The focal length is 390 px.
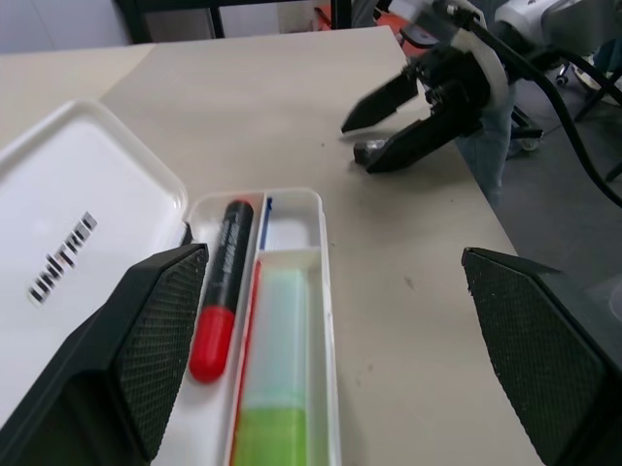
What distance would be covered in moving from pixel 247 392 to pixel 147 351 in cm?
9.8

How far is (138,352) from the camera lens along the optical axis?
0.064 meters

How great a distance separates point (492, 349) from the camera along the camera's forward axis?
0.291ft

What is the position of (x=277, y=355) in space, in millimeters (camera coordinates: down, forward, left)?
(53, 167, 14)

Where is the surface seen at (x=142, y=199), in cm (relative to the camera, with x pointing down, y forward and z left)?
(-2.1, 22.7, 9.9)

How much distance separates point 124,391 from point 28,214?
137 millimetres

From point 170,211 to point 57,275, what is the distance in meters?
0.095

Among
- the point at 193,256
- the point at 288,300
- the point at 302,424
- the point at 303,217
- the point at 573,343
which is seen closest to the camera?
the point at 573,343

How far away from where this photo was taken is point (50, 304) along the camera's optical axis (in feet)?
0.485

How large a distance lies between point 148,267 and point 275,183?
8.88 inches

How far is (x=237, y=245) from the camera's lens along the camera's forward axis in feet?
0.730

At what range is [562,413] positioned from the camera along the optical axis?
6.5 centimetres

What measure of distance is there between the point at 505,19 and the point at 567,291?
0.261 m

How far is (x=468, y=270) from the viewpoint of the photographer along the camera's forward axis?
0.335 ft

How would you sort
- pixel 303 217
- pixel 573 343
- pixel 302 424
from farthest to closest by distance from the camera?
pixel 303 217
pixel 302 424
pixel 573 343

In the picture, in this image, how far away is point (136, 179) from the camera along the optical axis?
0.753 feet

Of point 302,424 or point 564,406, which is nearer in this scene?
point 564,406

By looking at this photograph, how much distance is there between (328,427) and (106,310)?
0.119 metres

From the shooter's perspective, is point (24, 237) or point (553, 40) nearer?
point (24, 237)

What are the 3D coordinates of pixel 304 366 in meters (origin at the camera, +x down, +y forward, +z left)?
(0.058, 0.167, 0.002)

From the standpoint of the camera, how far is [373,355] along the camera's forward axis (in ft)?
0.588

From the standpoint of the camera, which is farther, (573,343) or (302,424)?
(302,424)

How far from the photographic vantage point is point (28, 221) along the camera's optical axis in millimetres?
157
